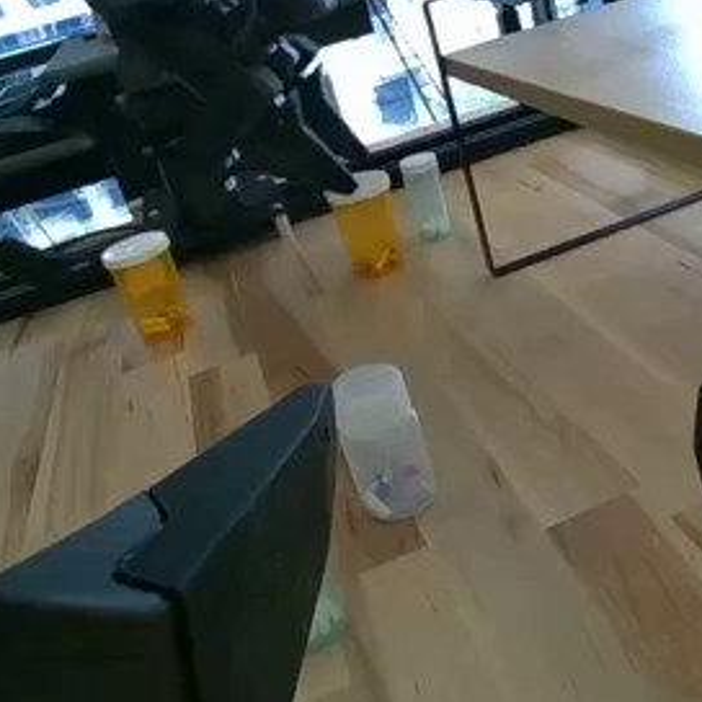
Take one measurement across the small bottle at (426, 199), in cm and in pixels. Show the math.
Physical span ≈ 6.4 cm
Endpoints: (416, 156), (437, 239)
Span in pixels = √((437 - 416)² + (239 - 156)²) = 86 px
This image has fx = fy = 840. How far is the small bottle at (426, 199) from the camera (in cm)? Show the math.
Distance from the camera = focal length · physical span / span in pixels = 840 · 6.4 / 86 = 62.5 cm
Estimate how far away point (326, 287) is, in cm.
58.8
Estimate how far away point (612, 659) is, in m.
0.27
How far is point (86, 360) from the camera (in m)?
0.57
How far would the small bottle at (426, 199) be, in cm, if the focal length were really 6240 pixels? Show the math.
Distance from the camera = focal length · physical span / span in pixels = 6240 · 6.4 / 86 = 464.4 cm
